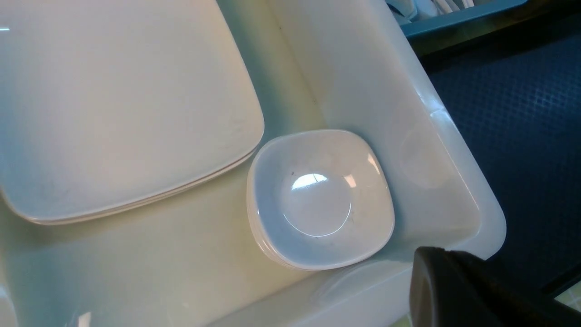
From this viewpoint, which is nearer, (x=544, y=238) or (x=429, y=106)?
(x=429, y=106)

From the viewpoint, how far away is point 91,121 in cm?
37.7

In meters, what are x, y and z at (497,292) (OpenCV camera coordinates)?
(0.045, 0.027, 0.090)

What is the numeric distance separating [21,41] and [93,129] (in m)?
0.110

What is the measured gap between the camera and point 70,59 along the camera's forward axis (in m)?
0.390

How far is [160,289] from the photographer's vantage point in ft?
1.192

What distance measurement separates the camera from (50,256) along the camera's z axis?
0.350 meters

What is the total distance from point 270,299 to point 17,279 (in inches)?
8.18

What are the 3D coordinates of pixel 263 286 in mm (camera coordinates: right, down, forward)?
(-27, 109, 379)

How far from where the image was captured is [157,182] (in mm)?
369

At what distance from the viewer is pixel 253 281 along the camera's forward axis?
0.380 meters

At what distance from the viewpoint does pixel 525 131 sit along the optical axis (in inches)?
19.70

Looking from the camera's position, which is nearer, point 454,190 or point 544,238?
point 454,190

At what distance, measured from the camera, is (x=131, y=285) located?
1.180 feet

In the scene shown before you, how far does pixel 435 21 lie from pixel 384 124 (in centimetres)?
13.4

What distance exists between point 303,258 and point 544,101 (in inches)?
15.39

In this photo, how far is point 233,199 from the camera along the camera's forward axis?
15.76 inches

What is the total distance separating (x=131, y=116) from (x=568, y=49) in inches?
22.09

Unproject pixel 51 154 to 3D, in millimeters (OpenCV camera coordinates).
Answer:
(-209, -12, 359)

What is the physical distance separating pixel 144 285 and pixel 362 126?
24.3 cm
